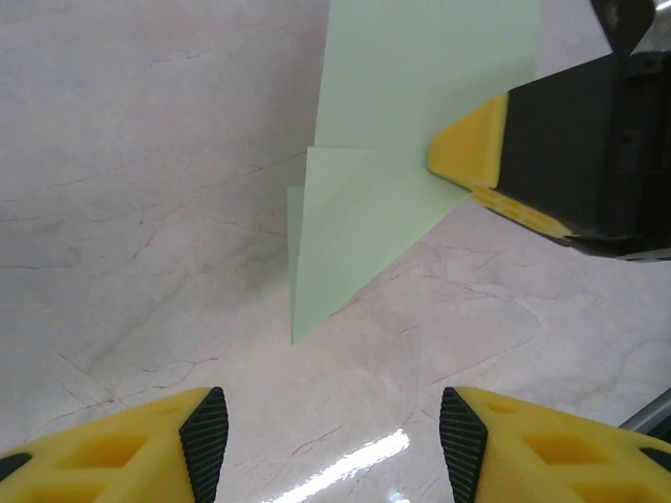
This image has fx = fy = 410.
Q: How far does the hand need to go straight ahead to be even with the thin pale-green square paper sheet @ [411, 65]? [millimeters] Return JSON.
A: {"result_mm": 133}
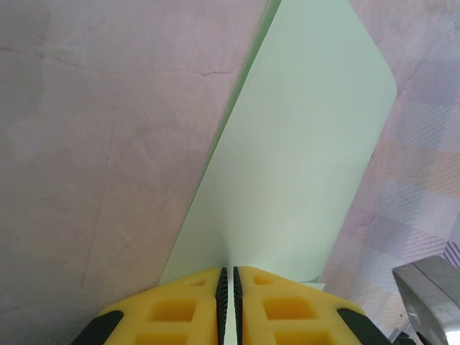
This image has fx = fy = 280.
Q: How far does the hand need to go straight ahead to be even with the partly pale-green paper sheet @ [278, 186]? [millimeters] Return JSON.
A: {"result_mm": 20}
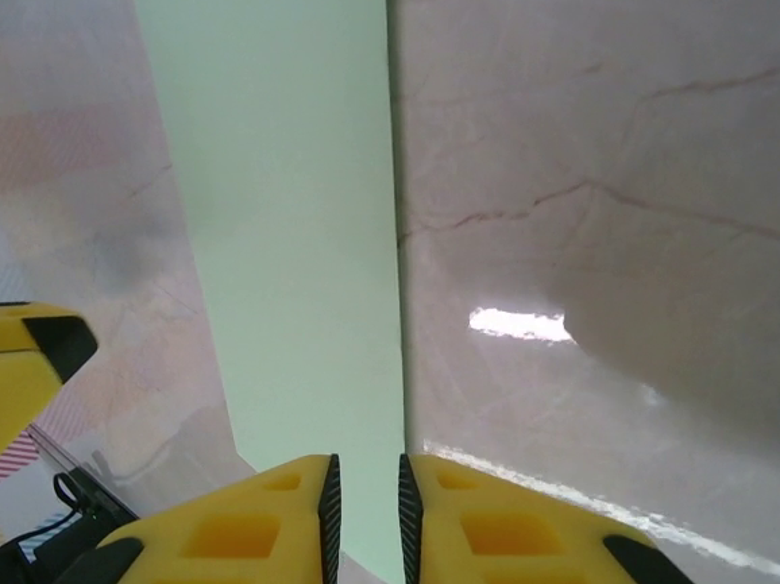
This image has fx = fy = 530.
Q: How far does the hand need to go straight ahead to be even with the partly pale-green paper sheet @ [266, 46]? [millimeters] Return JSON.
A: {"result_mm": 66}
